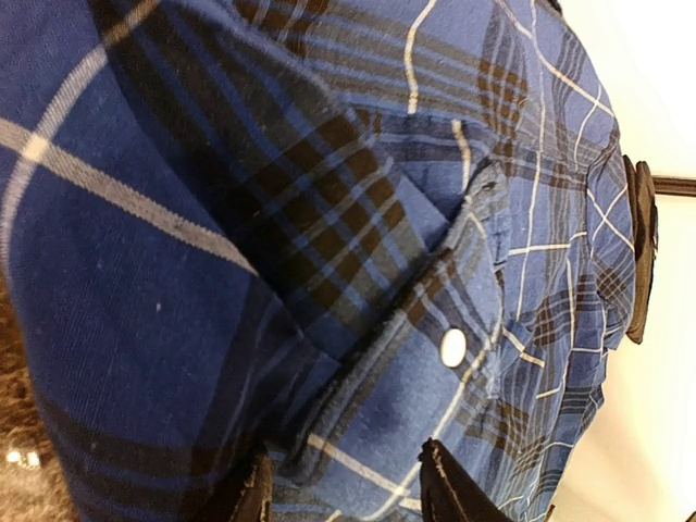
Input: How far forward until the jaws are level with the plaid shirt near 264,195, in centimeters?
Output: 1.4 centimeters
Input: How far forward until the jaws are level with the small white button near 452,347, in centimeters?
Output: 3.4 centimeters
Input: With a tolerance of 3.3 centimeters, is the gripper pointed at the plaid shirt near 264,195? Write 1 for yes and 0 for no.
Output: 0
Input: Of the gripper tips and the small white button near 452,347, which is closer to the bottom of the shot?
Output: the gripper tips
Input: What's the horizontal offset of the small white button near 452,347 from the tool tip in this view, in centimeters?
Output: 3.5 centimeters right
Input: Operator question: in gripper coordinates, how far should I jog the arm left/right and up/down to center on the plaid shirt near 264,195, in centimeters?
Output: 1.8 centimeters left / 6.9 centimeters up
